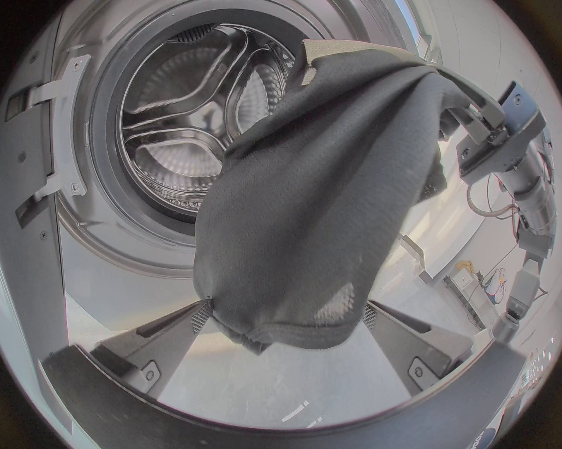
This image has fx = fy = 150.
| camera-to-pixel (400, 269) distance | 1.93 metres |
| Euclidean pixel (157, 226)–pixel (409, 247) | 2.86 metres |
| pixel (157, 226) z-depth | 0.16 metres |
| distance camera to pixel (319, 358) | 0.39 metres |
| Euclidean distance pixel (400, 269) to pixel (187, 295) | 2.70 metres |
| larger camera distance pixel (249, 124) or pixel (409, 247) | Pixel (409, 247) |
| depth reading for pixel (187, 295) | 0.27 metres |
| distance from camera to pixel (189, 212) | 0.24 metres |
